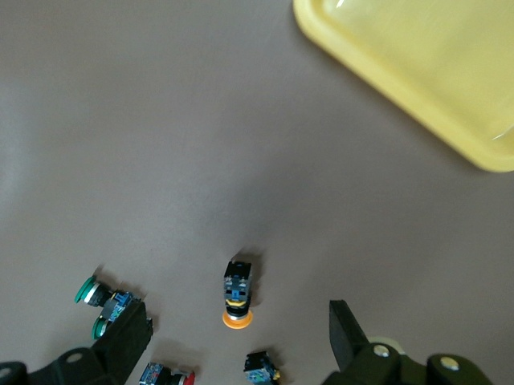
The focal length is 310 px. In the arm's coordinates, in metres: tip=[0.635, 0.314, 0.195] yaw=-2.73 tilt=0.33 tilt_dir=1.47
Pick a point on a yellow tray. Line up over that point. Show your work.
Yellow tray: pixel (438, 56)
Going straight down, the gripper lands at: (276, 178)
Gap right in the picture ≈ 0.145 m
Gap up in the picture ≈ 0.123 m
Picture right, in the arm's axes = (cos(yaw), sin(yaw)) = (cos(-2.73), sin(-2.73)) = (-0.916, -0.400)
Picture up, in the arm's axes = (-sin(yaw), cos(yaw)) = (0.400, -0.916)
Move = gap right × picture right + gap up × picture up = 0.145 × (-0.916, -0.400) + 0.123 × (0.400, -0.916) = (-0.084, -0.171) m
Goal = tip + move = (0.635, 0.314) + (-0.084, -0.171) = (0.551, 0.143) m
Distance to move = √((-0.084)² + (-0.171)²) = 0.191 m
Already lined up (within 0.02 m)? 0.191 ≥ 0.02, so no
